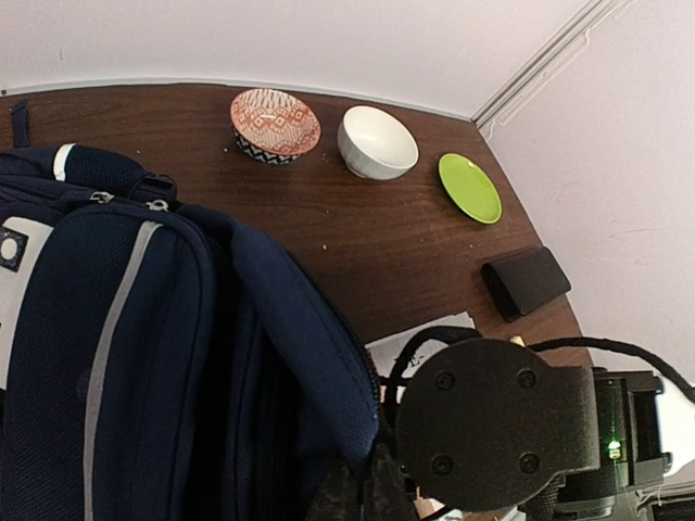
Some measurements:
**Please determine how far apart the surface at (392, 210) and the surface at (450, 296) are. A rough figure will do.**
Somewhere around 149 millimetres.

**Distance from camera: which is greater, the surface at (392, 210) or the surface at (156, 112)?**
The surface at (392, 210) is more distant.

**Looking at this photo, what's the depth of the surface at (261, 220)? A rough figure will do.**
About 411 millimetres from the camera.

**Camera-wise, the surface at (371, 430) or the surface at (203, 16), which is closer?**
Pretty sure it's the surface at (371, 430).

**Range to the surface at (531, 59)? A rough figure will do.**
That's 677 millimetres.

